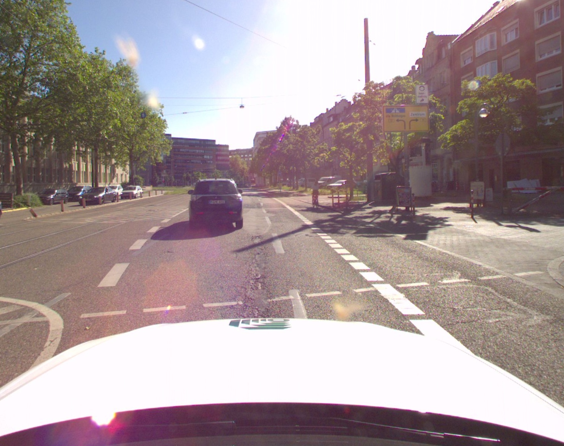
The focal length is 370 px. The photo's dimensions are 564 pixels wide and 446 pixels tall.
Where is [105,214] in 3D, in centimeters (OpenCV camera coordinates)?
(-932, -42, 1888)

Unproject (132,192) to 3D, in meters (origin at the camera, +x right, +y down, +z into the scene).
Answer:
(-16.76, -3.35, 39.87)

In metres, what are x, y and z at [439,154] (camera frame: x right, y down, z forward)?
(19.53, -8.64, 47.46)

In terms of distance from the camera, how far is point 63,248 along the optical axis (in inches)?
352

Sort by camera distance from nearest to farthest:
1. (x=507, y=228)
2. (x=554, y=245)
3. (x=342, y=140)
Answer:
(x=554, y=245) < (x=507, y=228) < (x=342, y=140)

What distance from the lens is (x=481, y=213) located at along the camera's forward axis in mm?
15827

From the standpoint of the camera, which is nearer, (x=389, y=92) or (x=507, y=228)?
(x=507, y=228)

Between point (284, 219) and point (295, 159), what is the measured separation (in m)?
37.8

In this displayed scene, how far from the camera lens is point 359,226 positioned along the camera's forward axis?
12803 mm

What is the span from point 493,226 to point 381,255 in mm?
6488

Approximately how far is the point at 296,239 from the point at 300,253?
1.90 meters

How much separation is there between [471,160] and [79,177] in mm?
57802

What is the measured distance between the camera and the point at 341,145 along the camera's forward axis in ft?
85.3

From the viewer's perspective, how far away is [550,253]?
7752mm

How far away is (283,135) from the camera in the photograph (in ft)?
177

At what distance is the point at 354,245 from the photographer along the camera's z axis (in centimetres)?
885

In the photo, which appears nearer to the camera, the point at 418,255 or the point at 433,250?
the point at 418,255

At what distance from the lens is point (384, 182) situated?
2302 cm

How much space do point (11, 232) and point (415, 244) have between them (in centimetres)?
1294

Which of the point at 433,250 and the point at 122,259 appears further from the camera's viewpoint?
the point at 433,250

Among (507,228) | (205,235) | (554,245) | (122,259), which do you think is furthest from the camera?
(507,228)

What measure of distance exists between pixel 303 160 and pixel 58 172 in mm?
37201

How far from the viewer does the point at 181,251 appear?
27.0 ft
